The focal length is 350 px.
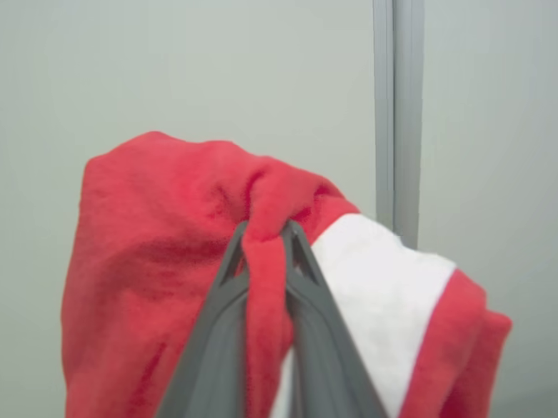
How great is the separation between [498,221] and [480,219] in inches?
1.26

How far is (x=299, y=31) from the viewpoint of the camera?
0.441 metres

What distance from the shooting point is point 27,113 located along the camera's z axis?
1.374 ft

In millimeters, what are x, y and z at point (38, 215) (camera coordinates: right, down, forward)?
(-314, 9, 450)

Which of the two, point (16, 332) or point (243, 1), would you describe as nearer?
point (243, 1)

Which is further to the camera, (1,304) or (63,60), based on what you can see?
(1,304)

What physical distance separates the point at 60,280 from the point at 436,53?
599mm

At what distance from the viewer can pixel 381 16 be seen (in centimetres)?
45.3

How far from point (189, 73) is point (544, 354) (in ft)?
2.538

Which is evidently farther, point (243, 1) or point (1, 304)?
point (1, 304)

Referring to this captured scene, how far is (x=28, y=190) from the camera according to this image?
1.445 ft

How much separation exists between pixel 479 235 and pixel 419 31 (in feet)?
1.055

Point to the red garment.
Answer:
(141, 262)

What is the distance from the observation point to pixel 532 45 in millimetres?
484

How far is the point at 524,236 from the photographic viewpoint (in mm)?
564

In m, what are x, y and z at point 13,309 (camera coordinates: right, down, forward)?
(-0.370, 0.141, 0.476)

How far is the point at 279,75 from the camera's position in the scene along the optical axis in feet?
1.479

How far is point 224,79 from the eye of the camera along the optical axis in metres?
0.443
